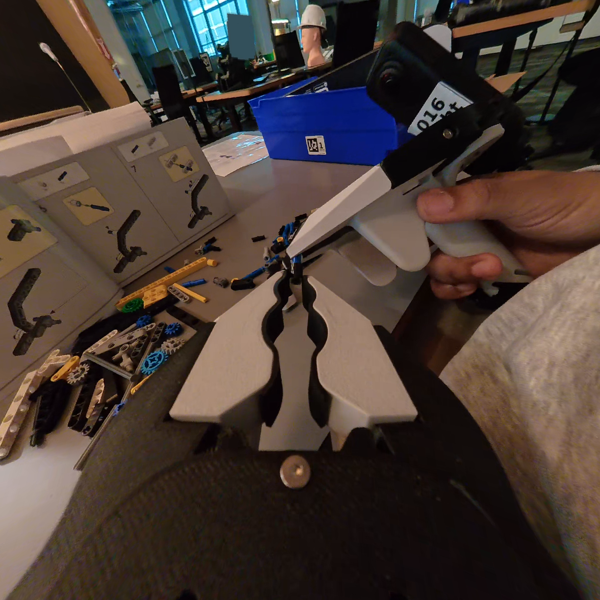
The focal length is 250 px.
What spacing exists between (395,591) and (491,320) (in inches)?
5.69

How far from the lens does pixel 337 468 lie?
51mm

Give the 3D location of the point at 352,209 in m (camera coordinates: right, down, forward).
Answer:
(0.027, -0.047, 0.131)

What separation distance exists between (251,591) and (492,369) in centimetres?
14.8

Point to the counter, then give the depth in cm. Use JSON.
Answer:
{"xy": [259, 194], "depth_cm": 41.3}

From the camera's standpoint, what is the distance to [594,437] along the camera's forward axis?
3.02 inches

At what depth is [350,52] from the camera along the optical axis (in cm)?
193.4

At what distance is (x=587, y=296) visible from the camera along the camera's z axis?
9.9 centimetres

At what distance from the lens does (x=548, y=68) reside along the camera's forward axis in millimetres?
3164

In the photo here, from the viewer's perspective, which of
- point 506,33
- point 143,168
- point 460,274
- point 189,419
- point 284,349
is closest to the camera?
point 189,419

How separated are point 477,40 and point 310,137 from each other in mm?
1337

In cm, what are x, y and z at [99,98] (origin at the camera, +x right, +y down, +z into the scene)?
(-30.6, -30.7, 38.4)

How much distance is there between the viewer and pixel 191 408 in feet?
0.216

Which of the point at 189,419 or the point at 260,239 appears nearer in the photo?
the point at 189,419

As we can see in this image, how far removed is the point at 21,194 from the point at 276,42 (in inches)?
151.54

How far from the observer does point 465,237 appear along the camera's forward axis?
15.3cm

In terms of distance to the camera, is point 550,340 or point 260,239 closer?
point 550,340

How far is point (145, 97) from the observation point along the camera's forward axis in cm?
496.6
